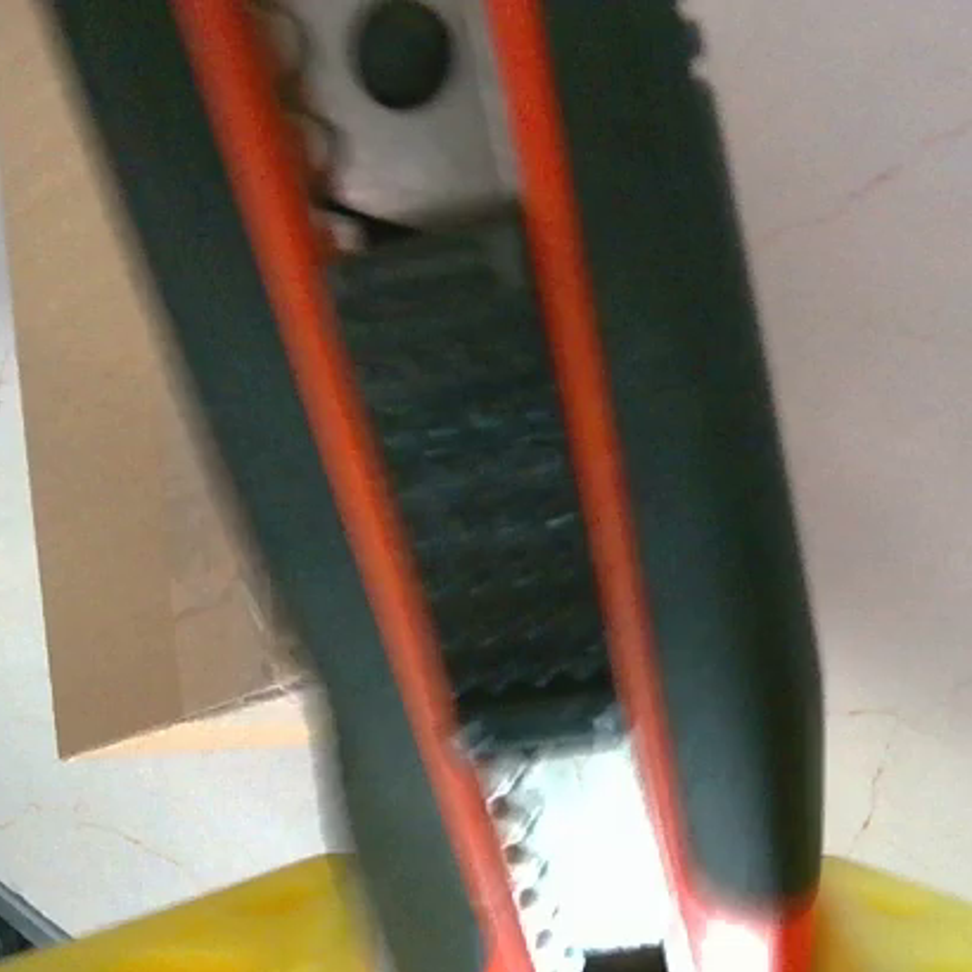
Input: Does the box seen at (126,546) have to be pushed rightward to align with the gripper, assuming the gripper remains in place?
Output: Yes
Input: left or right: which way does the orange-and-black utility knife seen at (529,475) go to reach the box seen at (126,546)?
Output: Left
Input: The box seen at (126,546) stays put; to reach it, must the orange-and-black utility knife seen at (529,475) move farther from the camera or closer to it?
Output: Farther
